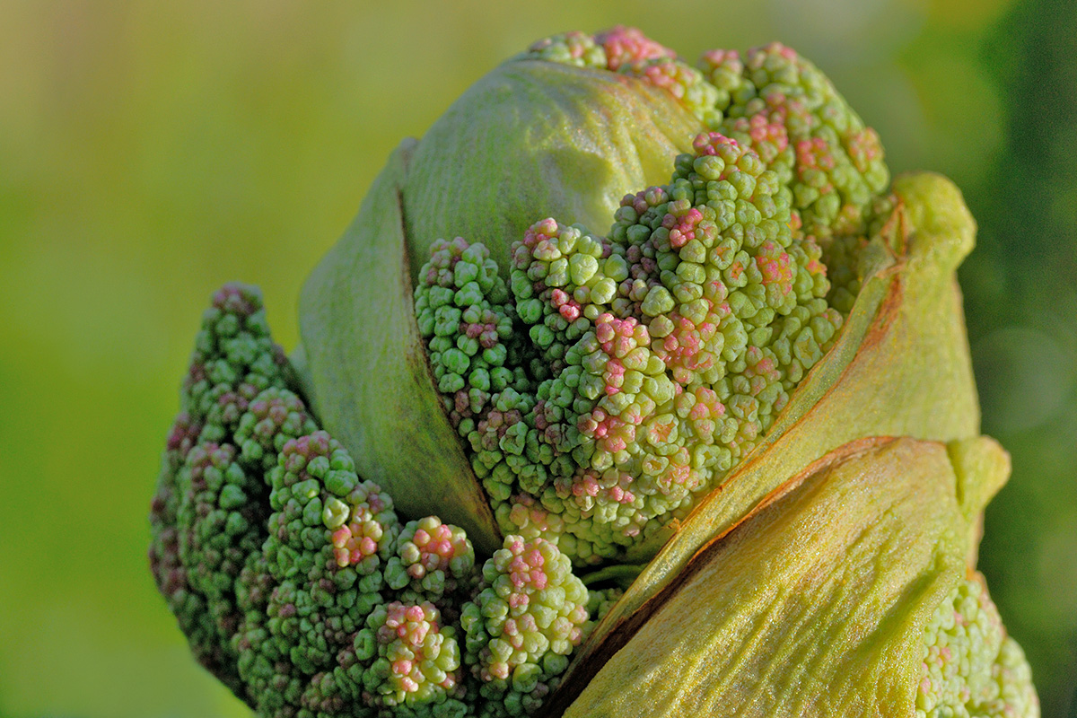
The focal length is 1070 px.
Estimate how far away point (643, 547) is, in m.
0.102
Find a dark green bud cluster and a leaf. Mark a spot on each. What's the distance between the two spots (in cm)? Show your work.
Dark green bud cluster: pixel (217, 475), depth ≈ 10.9 cm
Leaf: pixel (846, 389), depth ≈ 10.3 cm
Offset across the image ≈ 6.3 cm
Depth offset = 10.9 − 10.3 = 0.6 cm
Distance = √(offset across the image² + depth offset²) = √(6.3² + 0.6²) = 6.3 cm
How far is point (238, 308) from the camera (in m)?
0.116
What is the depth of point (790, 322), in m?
0.101
